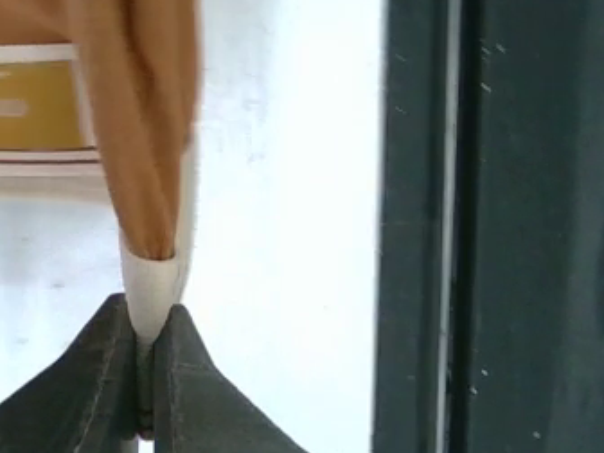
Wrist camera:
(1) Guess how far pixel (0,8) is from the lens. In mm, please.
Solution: 215
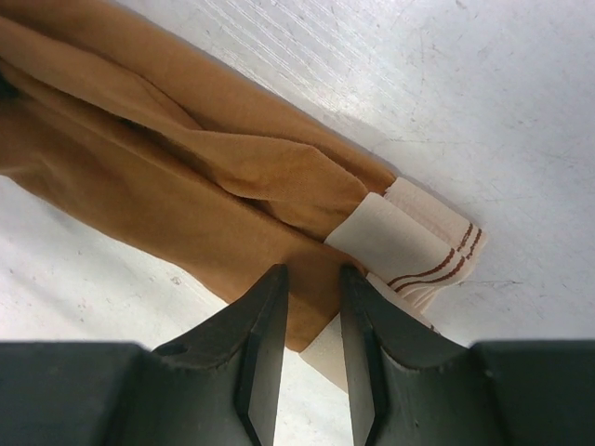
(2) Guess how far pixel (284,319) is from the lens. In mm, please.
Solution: 129
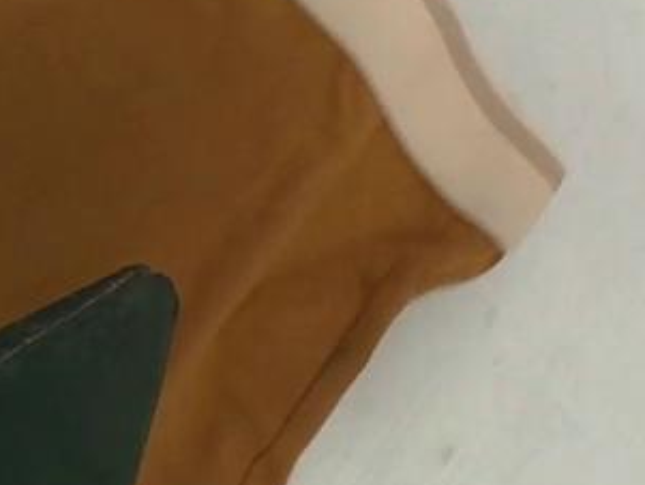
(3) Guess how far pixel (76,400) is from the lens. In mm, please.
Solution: 122
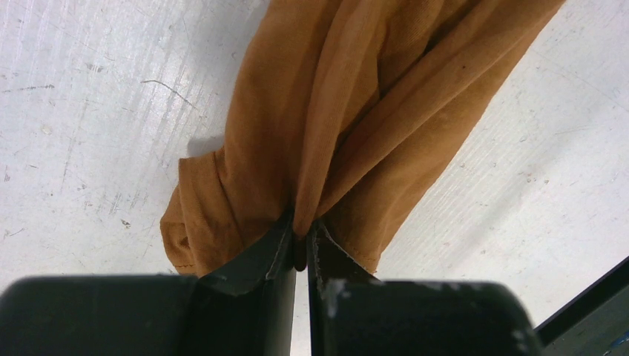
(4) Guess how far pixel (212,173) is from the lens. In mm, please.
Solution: 125
